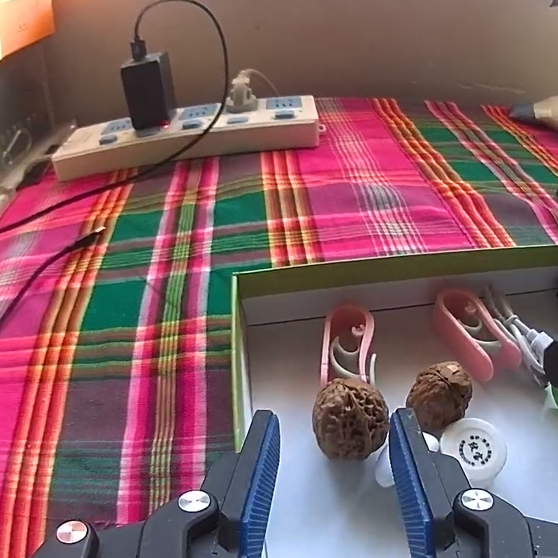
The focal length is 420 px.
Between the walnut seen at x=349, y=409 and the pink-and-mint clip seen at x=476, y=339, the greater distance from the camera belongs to the pink-and-mint clip.
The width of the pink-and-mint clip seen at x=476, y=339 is 2.6 cm.
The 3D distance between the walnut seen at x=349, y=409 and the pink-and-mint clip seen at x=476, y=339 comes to 8.1 cm.
